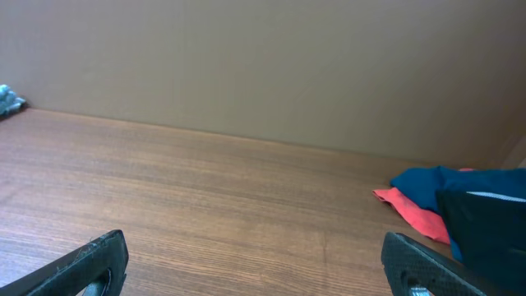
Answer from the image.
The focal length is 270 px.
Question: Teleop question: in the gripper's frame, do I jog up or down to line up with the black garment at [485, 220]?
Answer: down

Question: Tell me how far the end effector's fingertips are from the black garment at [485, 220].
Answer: 40.0 cm

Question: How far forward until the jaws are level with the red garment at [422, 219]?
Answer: 25.6 cm

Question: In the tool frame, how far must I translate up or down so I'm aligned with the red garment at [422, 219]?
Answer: down 19.9 cm

